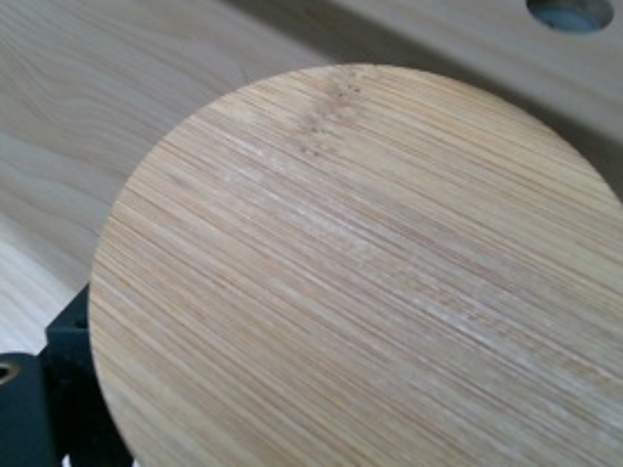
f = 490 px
What's the depth of the round bamboo disc @ 380,287 in this frame (centimeters)? Return JSON. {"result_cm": 6.7}
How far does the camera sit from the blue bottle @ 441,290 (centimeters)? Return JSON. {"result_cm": null}
